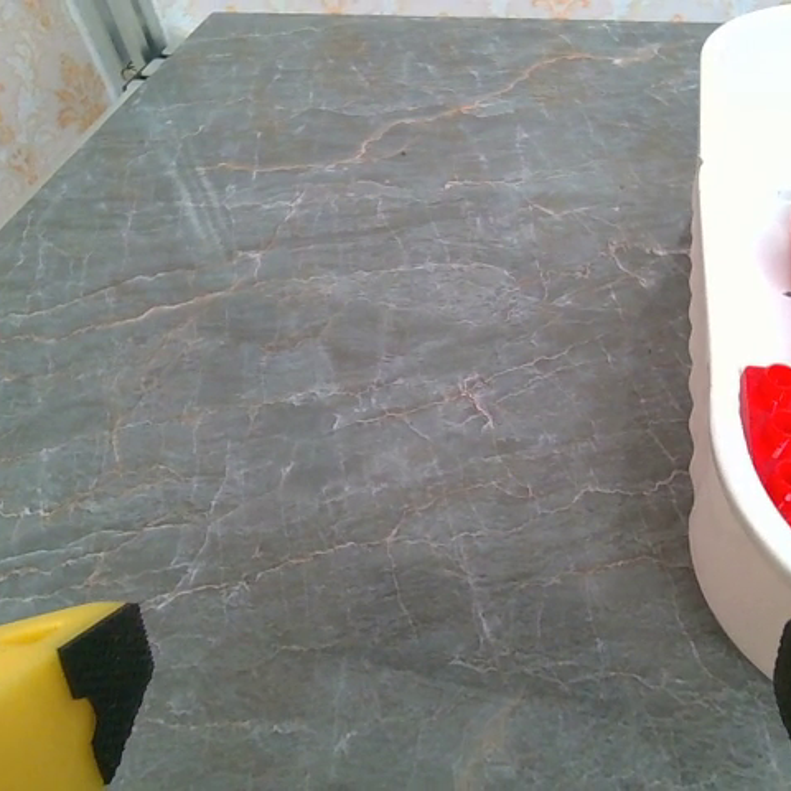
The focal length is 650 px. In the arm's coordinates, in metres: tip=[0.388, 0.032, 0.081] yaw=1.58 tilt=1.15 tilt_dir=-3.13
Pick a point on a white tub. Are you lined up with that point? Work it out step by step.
White tub: pixel (760, 249)
Spot straight below the gripper: (470, 746)
Gap right in the picture ≈ 0.111 m
Gap up in the picture ≈ 0.166 m
Picture right, in the arm's axes = (cos(yaw), sin(yaw)) = (cos(1.58), sin(1.58)) = (-0.009, 1.000)
Picture up, in the arm's axes = (-sin(yaw), cos(yaw)) = (-1.000, -0.009)
Move = gap right * picture right + gap up * picture up = 0.111 * (-0.009, 1.000) + 0.166 * (-1.000, -0.009) = (-0.167, 0.110) m
Target = tip + move = (0.388, 0.032) + (-0.167, 0.110) = (0.221, 0.142) m
Distance to move = sqrt((-0.167)^2 + 0.110^2) = 0.200 m
Lined up (within 0.02 m)? 0.200 >= 0.02, so no
